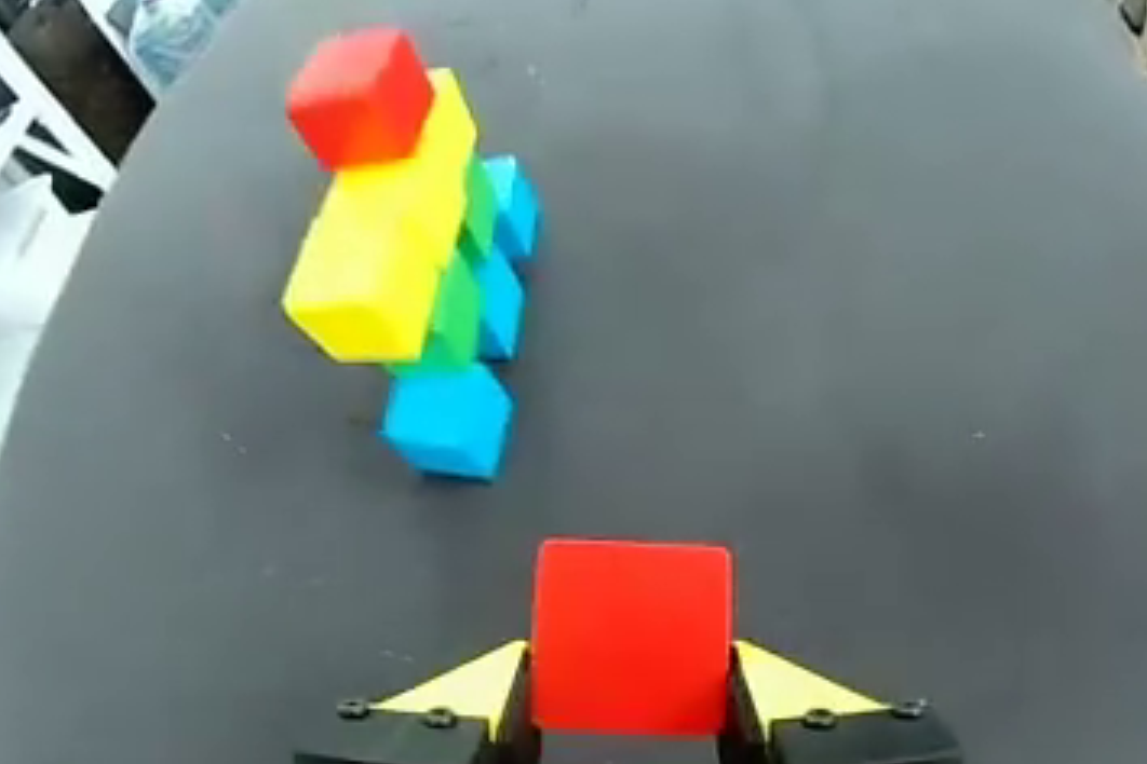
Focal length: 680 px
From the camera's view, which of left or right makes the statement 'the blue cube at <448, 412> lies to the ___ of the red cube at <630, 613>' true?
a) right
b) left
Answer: b
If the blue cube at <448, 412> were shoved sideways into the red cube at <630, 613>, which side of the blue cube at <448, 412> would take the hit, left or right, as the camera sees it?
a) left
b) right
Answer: b
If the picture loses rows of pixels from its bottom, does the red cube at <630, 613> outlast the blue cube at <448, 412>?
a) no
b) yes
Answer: a
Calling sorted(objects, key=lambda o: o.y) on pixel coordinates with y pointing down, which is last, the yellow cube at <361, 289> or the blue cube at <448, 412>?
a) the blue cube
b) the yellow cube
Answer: a
